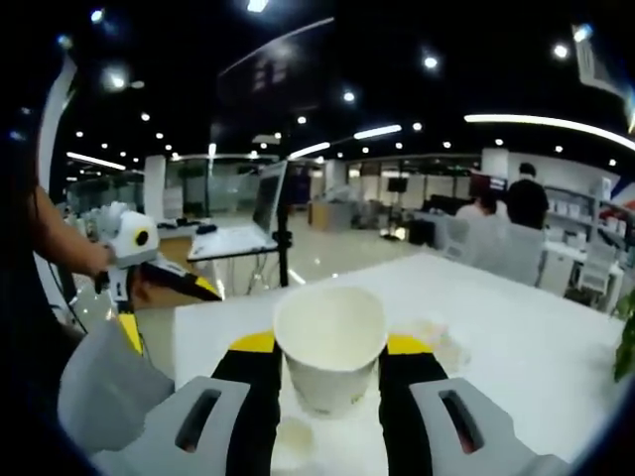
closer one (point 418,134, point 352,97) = point 352,97
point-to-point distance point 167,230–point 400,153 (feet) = 18.9
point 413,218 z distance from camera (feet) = 14.7
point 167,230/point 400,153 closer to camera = point 167,230
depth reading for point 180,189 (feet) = 18.8
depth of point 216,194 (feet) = 19.9
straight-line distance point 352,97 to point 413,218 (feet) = 9.6
